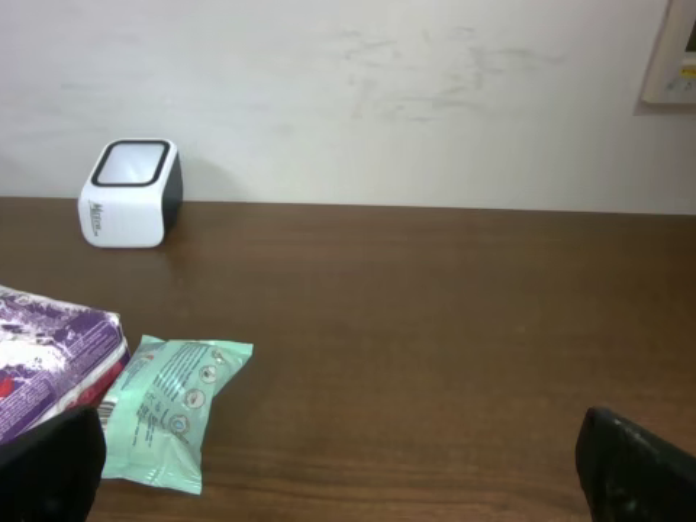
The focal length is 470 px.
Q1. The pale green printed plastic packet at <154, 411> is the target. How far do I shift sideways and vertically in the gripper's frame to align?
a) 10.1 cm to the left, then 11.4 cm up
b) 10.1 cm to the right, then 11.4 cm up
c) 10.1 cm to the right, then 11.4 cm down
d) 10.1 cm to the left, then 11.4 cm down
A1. d

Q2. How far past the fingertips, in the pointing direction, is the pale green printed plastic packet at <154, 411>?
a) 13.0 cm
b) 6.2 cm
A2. a

